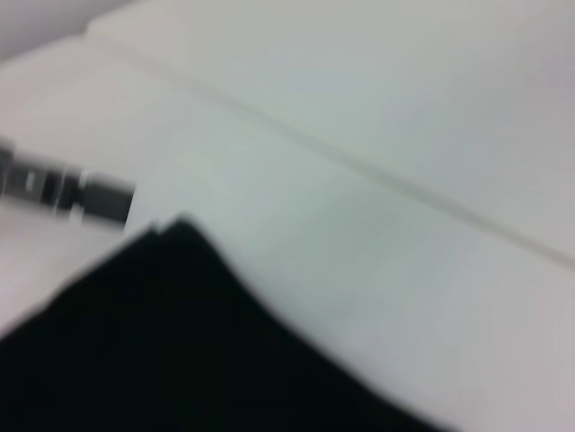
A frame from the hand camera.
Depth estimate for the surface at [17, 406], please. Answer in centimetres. Roughly 27.2 centimetres.
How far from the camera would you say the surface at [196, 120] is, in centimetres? Maybe 46.2 centimetres.
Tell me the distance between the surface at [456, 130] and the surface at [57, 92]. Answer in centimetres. About 36.3 centimetres apart.
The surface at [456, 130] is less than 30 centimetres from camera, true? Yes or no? no
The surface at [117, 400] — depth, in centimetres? Estimated at 27.0 centimetres.
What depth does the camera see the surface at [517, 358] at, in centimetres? Roughly 27.5 centimetres from the viewpoint.
